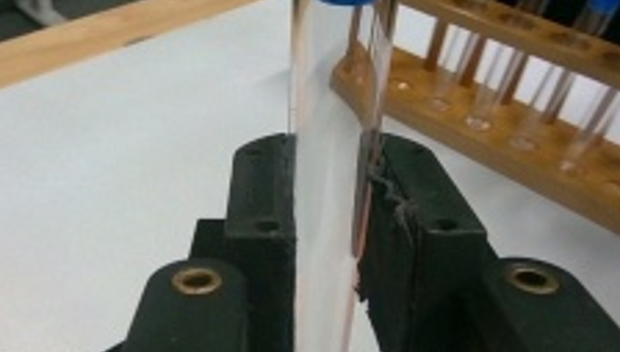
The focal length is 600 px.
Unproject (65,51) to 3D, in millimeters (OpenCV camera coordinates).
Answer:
(-196, -99, 464)

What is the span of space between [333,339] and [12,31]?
1.866 meters

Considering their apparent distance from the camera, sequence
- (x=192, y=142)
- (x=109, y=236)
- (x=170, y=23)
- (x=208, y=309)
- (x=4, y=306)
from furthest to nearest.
(x=170, y=23), (x=192, y=142), (x=109, y=236), (x=4, y=306), (x=208, y=309)

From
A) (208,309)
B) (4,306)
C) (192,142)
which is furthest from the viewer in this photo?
(192,142)

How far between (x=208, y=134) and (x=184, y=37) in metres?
0.132

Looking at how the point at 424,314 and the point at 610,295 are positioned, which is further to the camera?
the point at 610,295

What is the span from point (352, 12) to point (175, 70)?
1.241 ft

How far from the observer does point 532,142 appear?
379mm

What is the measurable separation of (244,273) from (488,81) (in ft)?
1.151

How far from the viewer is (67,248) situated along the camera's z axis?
0.924 ft

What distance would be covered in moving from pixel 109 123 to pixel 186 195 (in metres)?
0.083

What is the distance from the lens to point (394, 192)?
0.281 feet

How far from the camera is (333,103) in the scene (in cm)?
7.2

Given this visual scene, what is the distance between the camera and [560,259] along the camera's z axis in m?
0.324

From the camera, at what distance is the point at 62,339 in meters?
0.242

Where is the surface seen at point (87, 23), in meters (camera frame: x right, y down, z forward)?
(-0.193, -0.132, 0.505)

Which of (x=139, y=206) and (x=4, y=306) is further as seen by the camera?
(x=139, y=206)

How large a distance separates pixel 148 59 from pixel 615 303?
33.2 cm

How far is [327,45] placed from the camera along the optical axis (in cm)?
6.8

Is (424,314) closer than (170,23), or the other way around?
(424,314)

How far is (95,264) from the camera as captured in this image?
27.6 centimetres

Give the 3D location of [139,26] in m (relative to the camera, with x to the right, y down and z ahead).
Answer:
(-0.150, -0.131, 0.514)

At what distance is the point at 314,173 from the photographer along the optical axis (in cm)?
7.9
